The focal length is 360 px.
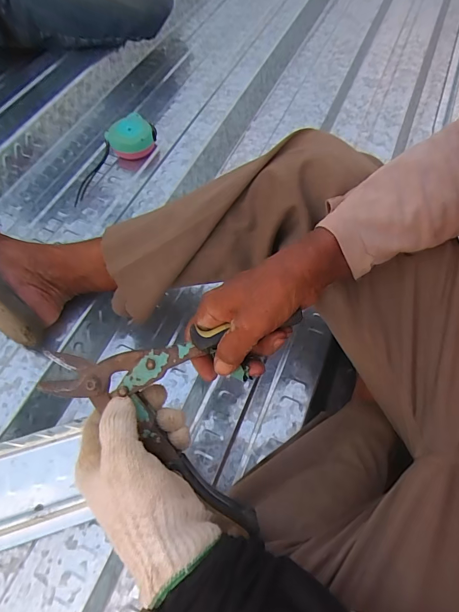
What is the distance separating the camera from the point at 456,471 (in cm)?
29.8

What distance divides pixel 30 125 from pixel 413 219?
0.642 m

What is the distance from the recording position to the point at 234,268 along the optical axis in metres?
0.427

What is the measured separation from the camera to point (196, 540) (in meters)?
0.252

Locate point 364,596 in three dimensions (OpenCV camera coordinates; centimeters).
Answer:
(9.8, 21.1, 25.9)

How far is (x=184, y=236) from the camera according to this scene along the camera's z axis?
414 mm

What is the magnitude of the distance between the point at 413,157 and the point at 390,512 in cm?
30.6

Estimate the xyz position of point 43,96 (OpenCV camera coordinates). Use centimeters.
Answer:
(-33.8, -38.3, 65.1)

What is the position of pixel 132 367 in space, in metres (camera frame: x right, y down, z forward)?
(-0.086, 0.054, 0.318)

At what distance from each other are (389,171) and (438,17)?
0.997m

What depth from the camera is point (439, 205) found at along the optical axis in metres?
0.305

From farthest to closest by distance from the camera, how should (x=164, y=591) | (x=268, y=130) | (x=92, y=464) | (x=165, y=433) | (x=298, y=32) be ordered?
1. (x=298, y=32)
2. (x=268, y=130)
3. (x=165, y=433)
4. (x=92, y=464)
5. (x=164, y=591)

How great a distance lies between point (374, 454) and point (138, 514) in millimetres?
285

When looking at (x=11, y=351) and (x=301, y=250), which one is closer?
(x=301, y=250)

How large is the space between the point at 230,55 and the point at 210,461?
2.575ft

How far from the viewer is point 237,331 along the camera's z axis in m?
0.290

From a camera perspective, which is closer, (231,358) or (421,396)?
(231,358)

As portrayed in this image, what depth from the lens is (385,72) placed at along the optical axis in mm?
785

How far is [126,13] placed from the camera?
0.667m

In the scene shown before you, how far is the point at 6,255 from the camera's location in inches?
17.29

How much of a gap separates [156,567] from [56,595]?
0.848ft

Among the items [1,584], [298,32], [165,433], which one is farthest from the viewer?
[298,32]
